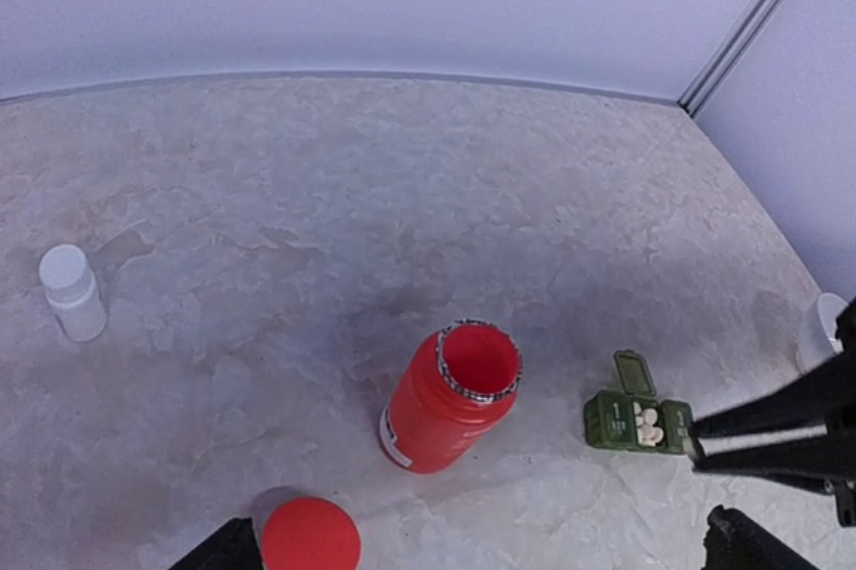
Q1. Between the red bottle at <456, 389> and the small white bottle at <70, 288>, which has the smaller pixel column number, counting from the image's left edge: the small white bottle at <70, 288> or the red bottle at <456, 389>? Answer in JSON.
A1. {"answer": "the small white bottle"}

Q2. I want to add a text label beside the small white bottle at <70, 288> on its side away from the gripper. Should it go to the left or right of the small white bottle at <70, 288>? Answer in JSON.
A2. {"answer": "left"}

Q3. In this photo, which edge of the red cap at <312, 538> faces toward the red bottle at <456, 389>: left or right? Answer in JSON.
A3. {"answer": "right"}

